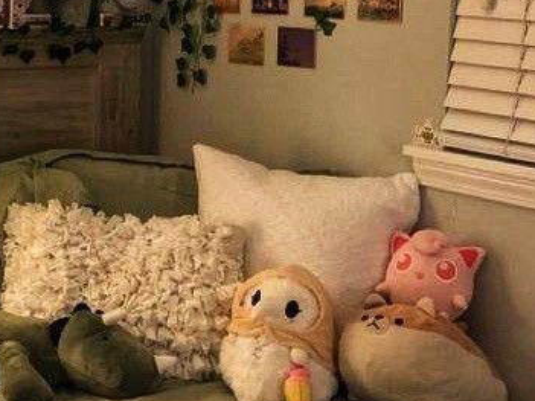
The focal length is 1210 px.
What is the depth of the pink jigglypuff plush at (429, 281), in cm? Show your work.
Edges: (387, 261), (474, 288)
Real size ~ 18.6 cm
Apparent size = sqrt((474 - 387)**2 + (288 - 261)**2) = 91 px
Distance from the camera = focal length * real size / apparent size = 1210 * 18.6 / 91 = 247.3 cm
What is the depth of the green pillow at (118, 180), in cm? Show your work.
Edges: (39, 158), (194, 169)
Real size ~ 36.7 cm
Apparent size = sqrt((194 - 39)**2 + (169 - 158)**2) = 155 px
Distance from the camera = focal length * real size / apparent size = 1210 * 36.7 / 155 = 286.5 cm
